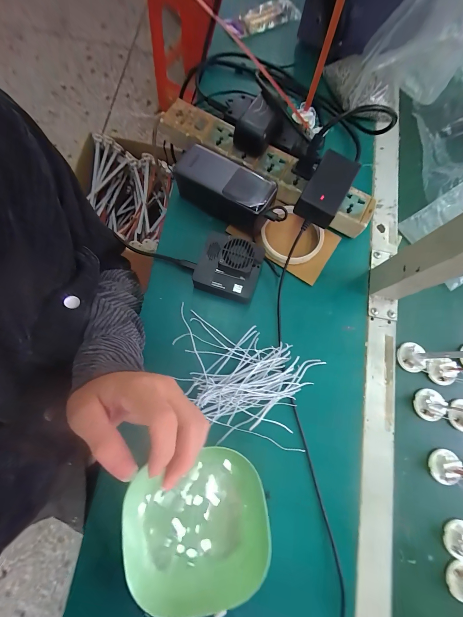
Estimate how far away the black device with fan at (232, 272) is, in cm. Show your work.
Edge pixels: (199, 258), (259, 276)
Real size: about 7.9 cm
Apparent size = sqrt((259 - 199)^2 + (276 - 258)^2) = 63 px
Focal length: about 250 px
Distance = focal length * real size / apparent size = 250 * 7.9 / 63 = 31.3 cm
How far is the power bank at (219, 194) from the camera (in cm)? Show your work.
Edge pixels: (175, 164), (265, 211)
Real size: about 13.4 cm
Apparent size = sqrt((265 - 175)^2 + (211 - 164)^2) = 102 px
Distance = focal length * real size / apparent size = 250 * 13.4 / 102 = 32.8 cm
